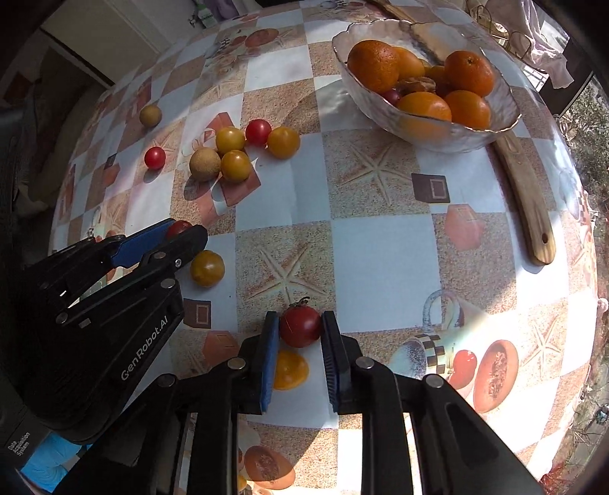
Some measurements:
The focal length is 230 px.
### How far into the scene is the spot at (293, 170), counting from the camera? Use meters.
0.148 meters.

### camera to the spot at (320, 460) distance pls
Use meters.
0.118 meters.

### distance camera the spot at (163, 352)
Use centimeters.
15.5 centimeters.

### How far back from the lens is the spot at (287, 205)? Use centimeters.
14.6 centimeters.

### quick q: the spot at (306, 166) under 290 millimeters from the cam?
Yes.

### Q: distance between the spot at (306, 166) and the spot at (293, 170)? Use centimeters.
0.9 centimeters.

